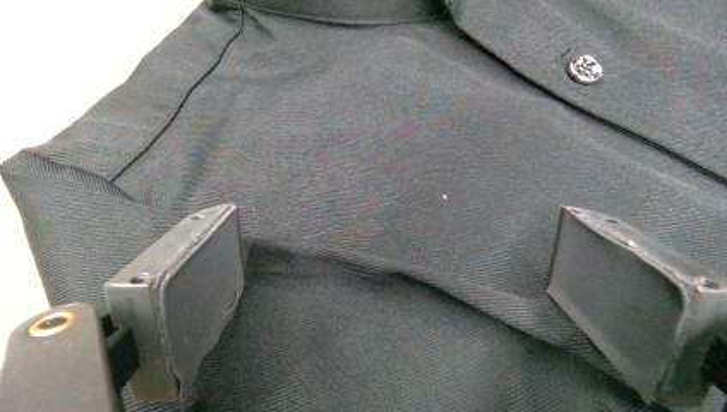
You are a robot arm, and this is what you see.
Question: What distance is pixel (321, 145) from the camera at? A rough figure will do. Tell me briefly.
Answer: It's roughly 12 centimetres from the lens.

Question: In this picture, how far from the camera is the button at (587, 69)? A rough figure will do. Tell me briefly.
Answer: Close to 13 centimetres.

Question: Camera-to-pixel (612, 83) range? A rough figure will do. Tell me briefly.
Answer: It's 13 centimetres away.

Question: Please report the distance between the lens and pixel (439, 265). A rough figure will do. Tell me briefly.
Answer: It's 9 centimetres away.

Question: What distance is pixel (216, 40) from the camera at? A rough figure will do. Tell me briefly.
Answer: I'd estimate 15 centimetres.

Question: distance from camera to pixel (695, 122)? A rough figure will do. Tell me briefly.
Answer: It's about 12 centimetres away.

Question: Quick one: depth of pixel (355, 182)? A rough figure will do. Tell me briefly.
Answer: It's 11 centimetres away.

